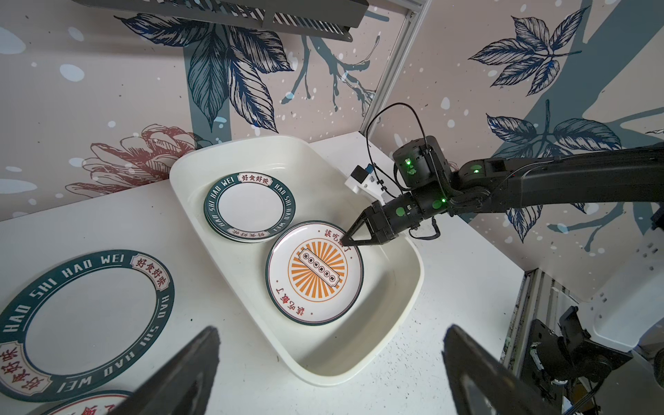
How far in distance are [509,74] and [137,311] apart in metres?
0.92

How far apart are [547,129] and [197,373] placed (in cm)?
81.8

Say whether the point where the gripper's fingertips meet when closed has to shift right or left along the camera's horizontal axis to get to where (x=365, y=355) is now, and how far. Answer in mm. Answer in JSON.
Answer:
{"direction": "right", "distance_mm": 48}

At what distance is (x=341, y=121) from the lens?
85.8 cm

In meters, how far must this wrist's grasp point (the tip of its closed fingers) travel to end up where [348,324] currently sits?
0.36

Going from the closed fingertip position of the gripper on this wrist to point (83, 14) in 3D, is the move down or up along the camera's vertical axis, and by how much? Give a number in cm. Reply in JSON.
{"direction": "up", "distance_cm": 28.6}

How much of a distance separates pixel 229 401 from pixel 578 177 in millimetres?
522

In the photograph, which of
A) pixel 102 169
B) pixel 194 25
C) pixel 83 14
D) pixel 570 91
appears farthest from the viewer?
pixel 570 91

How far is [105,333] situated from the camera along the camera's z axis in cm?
31.3

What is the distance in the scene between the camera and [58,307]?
1.028 ft

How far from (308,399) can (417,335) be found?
0.763 ft

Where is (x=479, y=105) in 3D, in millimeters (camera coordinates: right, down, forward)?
(432, -262, 677)

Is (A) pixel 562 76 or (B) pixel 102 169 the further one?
(A) pixel 562 76

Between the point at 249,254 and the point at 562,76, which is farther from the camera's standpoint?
the point at 562,76

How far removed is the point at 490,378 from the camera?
2.70 inches

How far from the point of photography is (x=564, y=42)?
523 mm

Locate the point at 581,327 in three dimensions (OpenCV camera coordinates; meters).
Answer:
(0.436, 0.203, 0.405)

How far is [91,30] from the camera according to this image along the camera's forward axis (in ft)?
1.06

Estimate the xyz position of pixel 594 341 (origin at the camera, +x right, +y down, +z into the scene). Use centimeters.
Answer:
(43.1, 21.2, 38.0)

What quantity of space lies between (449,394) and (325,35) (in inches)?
24.13

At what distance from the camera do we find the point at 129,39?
14.02 inches

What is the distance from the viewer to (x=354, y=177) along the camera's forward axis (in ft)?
1.51

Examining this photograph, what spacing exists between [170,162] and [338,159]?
1.505ft

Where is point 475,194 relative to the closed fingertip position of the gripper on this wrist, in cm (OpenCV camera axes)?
(21.3, -6.2, 24.8)

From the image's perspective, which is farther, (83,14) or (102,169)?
(102,169)

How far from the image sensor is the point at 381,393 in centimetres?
36.8

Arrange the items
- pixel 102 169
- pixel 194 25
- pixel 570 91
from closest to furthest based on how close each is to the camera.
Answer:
pixel 194 25 < pixel 102 169 < pixel 570 91
